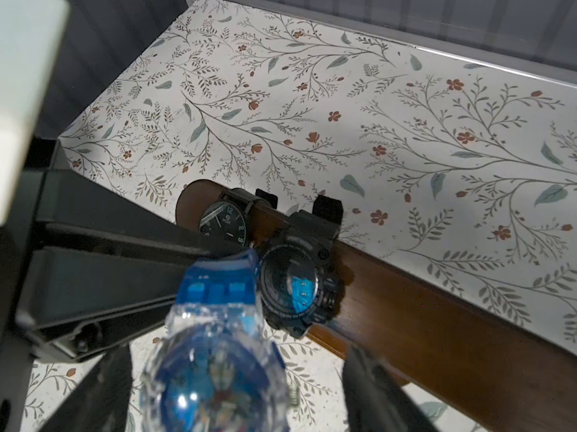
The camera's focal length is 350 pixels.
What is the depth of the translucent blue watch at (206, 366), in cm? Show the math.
Real size ≈ 3.4 cm
Edges: (144, 367), (284, 365)
Size in pixels = √((284 − 144)² + (367 − 365)²) = 140 px
Distance from the camera = focal length × real size ÷ size in pixels = 350 × 3.4 ÷ 140 = 8.5 cm
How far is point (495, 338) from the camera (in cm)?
16.4
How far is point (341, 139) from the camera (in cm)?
43.2
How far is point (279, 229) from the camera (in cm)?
20.7
